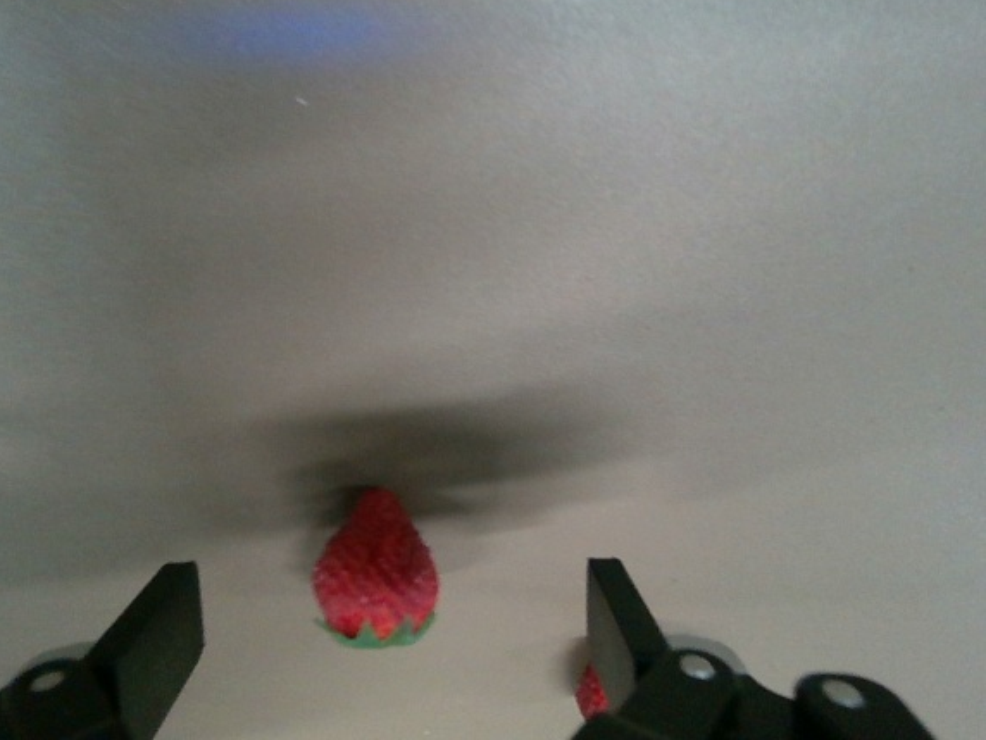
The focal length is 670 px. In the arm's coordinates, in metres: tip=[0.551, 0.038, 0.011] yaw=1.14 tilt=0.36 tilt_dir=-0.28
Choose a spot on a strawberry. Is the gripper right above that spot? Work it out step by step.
Strawberry: at (376, 571)
Where the gripper would land: (394, 571)
Offset right in the image ≈ -0.005 m
Offset up in the image ≈ 0.003 m
Image right, in the arm's axes = (cos(yaw), sin(yaw)) = (cos(1.14), sin(1.14)) = (0.418, 0.909)
Image up, in the arm's axes = (-sin(yaw), cos(yaw)) = (-0.909, 0.418)
Move = offset right × image right + offset up × image up = -0.005 × (0.418, 0.909) + 0.003 × (-0.909, 0.418) = (-0.005, -0.003) m
New position = tip + move = (0.551, 0.038) + (-0.005, -0.003) = (0.546, 0.035) m
Distance to move = √((-0.005)² + (-0.003)²) = 0.006 m
Lined up (within 0.02 m)? 0.006 < 0.02, so yes
